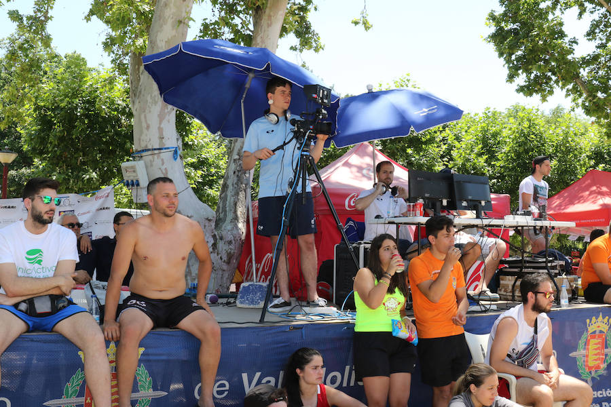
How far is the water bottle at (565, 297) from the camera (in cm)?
587.5
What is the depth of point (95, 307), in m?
4.738
